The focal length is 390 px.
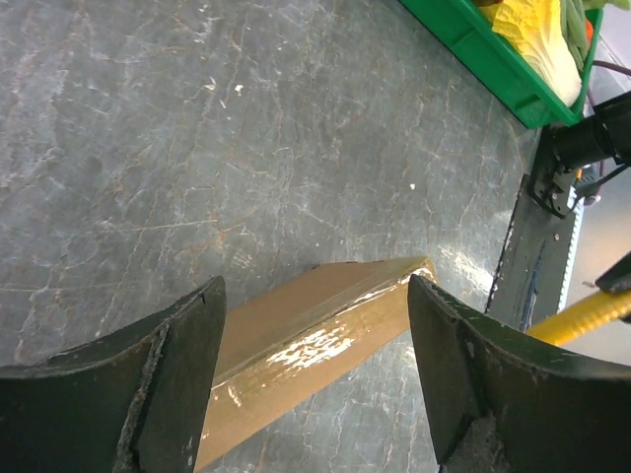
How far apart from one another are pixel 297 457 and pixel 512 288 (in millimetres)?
317

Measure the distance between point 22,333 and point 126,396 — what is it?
9.23 inches

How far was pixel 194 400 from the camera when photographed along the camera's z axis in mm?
110

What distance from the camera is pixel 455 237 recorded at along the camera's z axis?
436 mm

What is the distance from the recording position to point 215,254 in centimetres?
30.9

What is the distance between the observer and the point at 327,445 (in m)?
0.33

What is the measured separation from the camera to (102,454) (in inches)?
2.58

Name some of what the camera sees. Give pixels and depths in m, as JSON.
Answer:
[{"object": "green crate", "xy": [473, 59], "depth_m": 0.478}]

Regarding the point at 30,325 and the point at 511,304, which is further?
the point at 511,304

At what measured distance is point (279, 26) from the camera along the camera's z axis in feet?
1.22

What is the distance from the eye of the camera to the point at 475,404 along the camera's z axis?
0.09 metres

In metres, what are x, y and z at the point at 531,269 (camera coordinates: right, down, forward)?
(0.267, 0.041, 0.488)

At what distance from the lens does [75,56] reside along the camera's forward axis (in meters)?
0.28

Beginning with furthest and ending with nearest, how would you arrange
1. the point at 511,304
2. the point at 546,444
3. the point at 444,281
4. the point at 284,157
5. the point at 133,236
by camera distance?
the point at 511,304, the point at 444,281, the point at 284,157, the point at 133,236, the point at 546,444

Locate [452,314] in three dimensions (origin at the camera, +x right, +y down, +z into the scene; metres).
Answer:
(0.035, 0.021, 0.105)

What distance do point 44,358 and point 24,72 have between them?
0.644 ft

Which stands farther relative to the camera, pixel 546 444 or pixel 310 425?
pixel 310 425

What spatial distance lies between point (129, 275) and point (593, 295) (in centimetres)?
28.9
